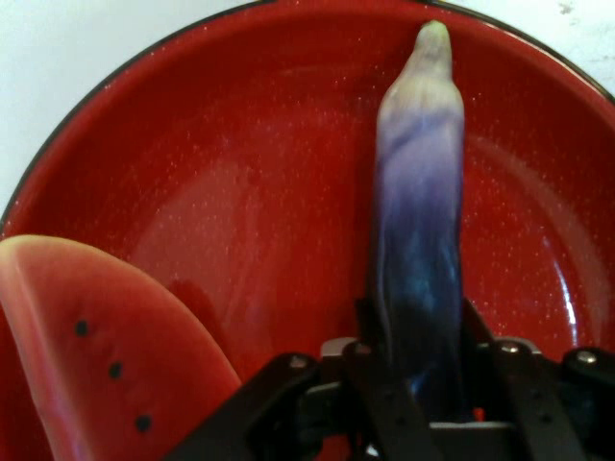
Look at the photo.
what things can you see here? there's a toy-looking watermelon slice, a purple eggplant, a red dish with a dark rim and a black gripper.
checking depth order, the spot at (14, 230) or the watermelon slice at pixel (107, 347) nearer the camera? The watermelon slice at pixel (107, 347)
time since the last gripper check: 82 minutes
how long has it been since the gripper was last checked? it's been 82 minutes since the last gripper check.
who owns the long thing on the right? can't tell from a photo
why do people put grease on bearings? grease cuts down friction and wear so the parts keep turning smoothly.
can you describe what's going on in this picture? a black gripper is reaching in from the bottom, with its jaws around the lower end of a long purple eggplant. the eggplant is over a shiny red dish with a dark rim, which sits on a pale surface. a watermelon slice with black seeds is at the lower left.
